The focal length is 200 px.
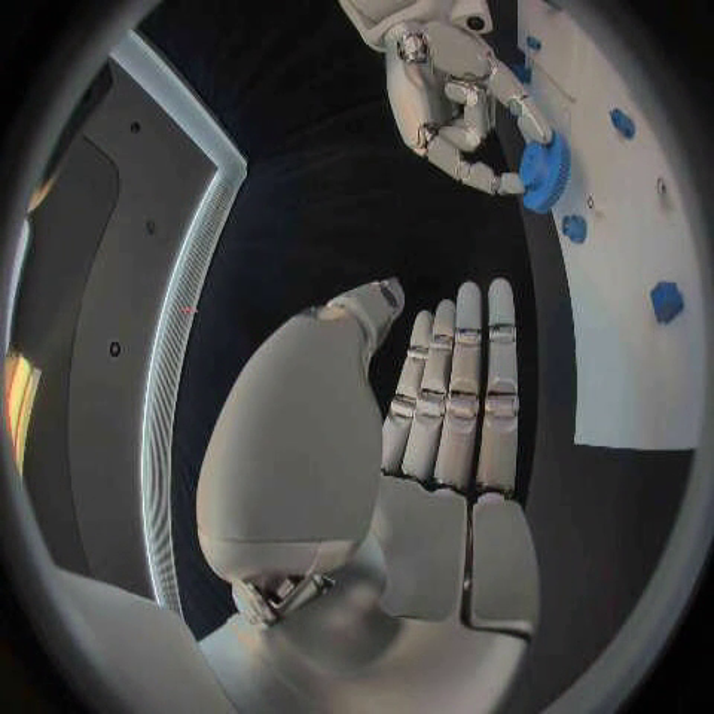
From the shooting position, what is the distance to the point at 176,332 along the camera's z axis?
79.4cm
